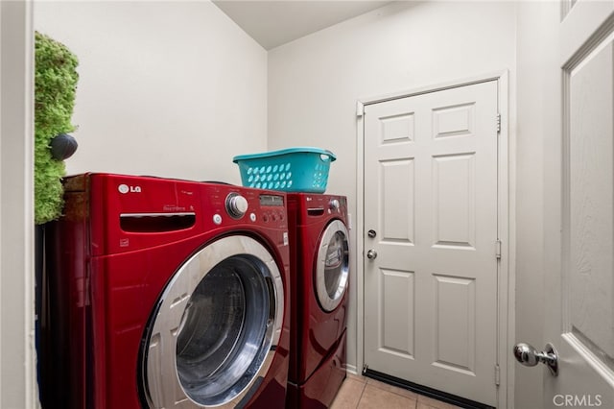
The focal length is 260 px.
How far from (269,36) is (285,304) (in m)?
2.04

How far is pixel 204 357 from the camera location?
922 millimetres

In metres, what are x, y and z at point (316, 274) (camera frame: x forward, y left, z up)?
(1.28, -0.05, -0.35)

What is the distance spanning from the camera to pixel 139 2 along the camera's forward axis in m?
1.30

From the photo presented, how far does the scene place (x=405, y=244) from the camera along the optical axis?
1709 mm

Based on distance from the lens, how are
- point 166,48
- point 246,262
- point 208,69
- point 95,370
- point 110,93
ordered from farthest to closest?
point 208,69 > point 166,48 > point 110,93 > point 246,262 > point 95,370

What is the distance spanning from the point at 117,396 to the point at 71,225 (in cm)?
40

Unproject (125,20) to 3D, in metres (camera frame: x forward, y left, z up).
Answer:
(1.24, 0.88, 0.89)

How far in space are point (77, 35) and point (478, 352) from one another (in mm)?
2581

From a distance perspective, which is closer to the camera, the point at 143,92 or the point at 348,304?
the point at 143,92

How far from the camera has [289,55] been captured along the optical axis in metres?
2.14

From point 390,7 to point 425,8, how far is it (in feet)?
0.76

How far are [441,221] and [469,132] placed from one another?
56 cm

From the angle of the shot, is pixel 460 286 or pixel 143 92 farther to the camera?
pixel 460 286

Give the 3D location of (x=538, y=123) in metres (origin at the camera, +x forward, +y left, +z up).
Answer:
(1.05, -0.95, 0.33)

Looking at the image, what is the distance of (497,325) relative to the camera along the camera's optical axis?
148cm

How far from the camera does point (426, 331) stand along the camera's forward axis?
5.42ft

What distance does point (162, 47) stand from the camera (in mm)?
1413

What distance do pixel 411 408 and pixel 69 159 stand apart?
2166mm

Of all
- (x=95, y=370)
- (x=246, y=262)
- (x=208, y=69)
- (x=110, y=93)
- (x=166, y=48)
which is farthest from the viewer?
(x=208, y=69)

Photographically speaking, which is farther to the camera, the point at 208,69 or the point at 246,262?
the point at 208,69

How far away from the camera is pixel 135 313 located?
58 cm

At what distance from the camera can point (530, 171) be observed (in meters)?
1.18
